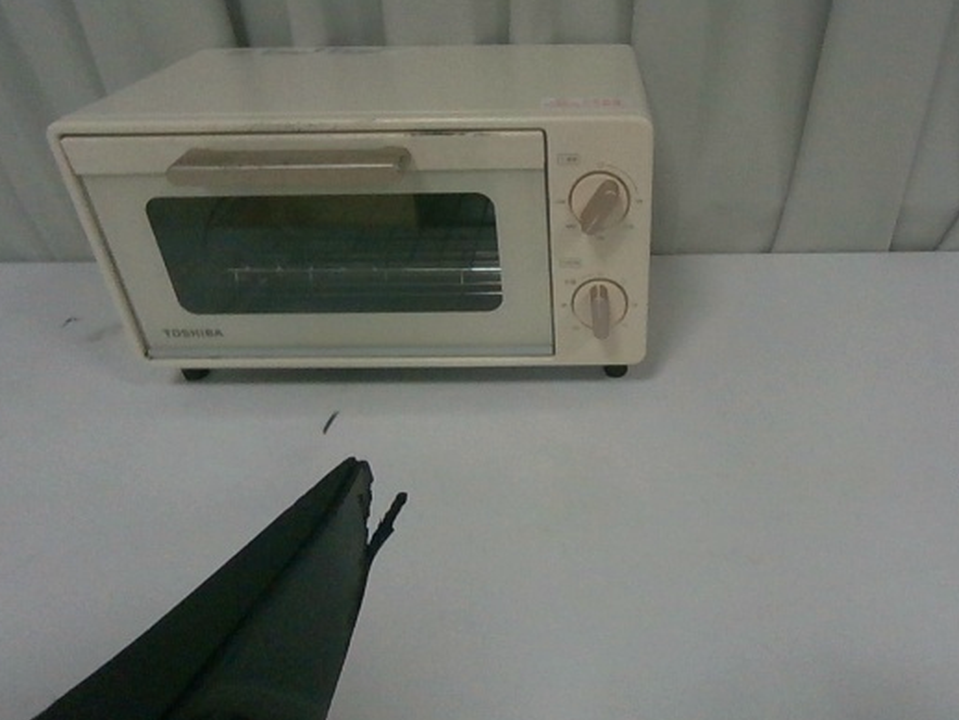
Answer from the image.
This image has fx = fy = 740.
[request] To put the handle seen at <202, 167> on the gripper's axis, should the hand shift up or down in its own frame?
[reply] down
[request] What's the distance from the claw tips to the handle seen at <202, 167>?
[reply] 0.38m
